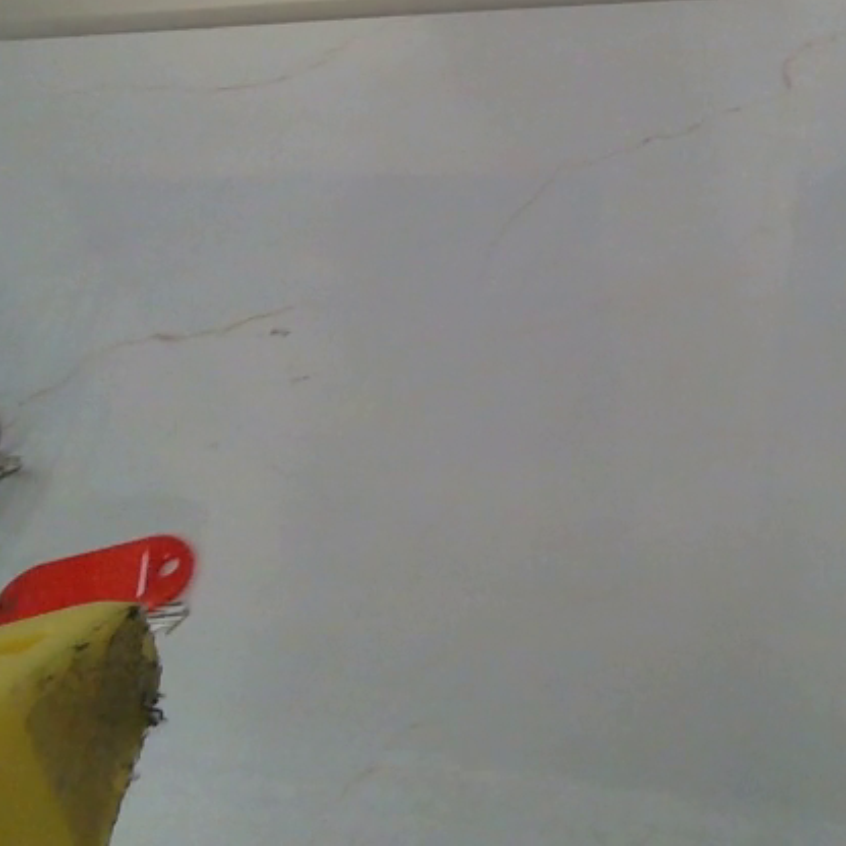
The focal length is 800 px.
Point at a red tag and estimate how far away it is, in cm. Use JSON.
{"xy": [147, 572], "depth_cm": 20.3}
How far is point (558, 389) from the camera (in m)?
0.229
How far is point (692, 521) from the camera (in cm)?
19.4
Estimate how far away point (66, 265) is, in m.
0.302
